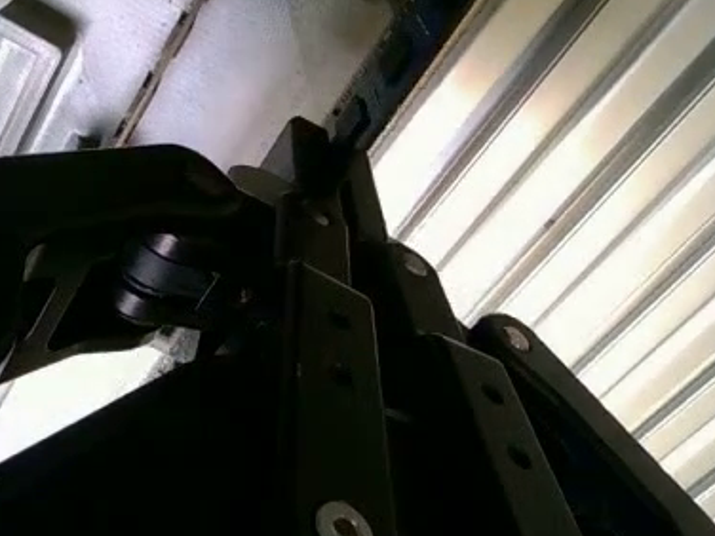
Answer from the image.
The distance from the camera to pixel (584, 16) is 18.8 centimeters.
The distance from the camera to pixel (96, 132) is 18.9 centimeters.
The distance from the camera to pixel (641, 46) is 19.4 centimeters.
